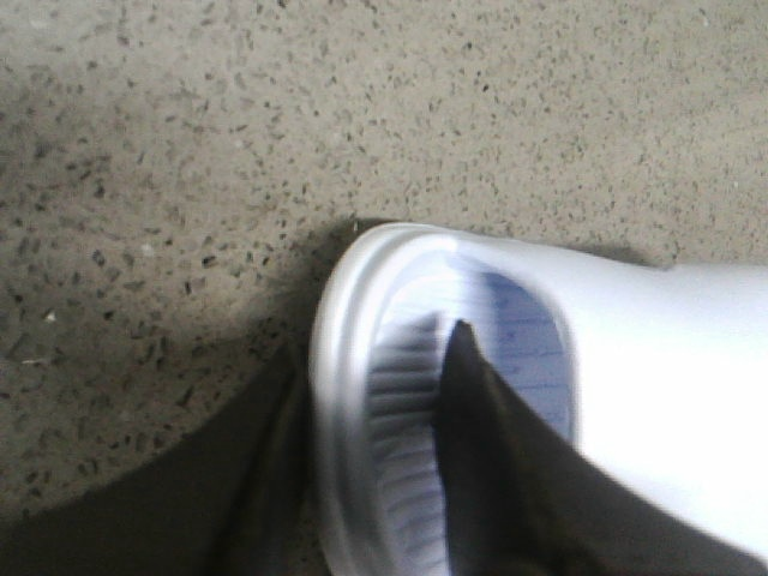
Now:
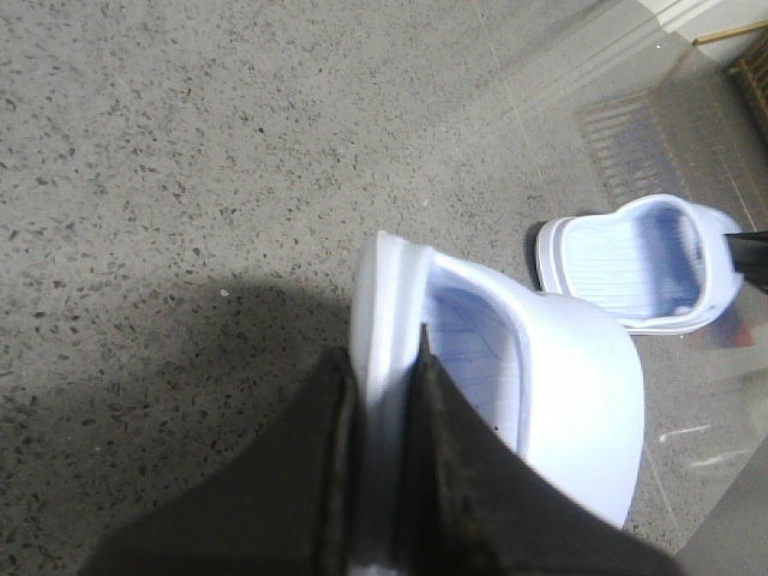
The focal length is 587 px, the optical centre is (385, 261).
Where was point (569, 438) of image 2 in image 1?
out of view
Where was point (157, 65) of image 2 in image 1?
[674, 108]
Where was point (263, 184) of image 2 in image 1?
[732, 247]
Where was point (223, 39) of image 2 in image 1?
[721, 76]
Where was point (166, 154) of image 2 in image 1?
[670, 209]
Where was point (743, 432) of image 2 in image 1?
out of view
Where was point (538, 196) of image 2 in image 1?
out of view
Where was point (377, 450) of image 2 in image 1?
moved
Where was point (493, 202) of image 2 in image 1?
out of view
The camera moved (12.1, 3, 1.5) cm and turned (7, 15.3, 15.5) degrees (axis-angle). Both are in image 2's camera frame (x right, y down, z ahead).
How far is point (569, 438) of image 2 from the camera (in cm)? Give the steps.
In image 1: out of view, so can't triangulate
Depth by eye ≈ 17.1 cm
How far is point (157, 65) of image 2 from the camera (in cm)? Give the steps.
In image 1: (674, 108)
Lens distortion: small
With the camera's turn undone = (674, 108) rotated by (-7, -15.3, -15.5) degrees = (459, 147)
Disparity in x = 459 - 157 = 302 px
Pixels from centre = 459 - 385 = 74 px
Depth = (focal length * move right - pixels from centre * move ahead) / disparity = (587 * 12.1 - 74 * 1.5) / 302 = (7102.7 - 111) / 302 = 6991.7 / 302 = 23.2 cm
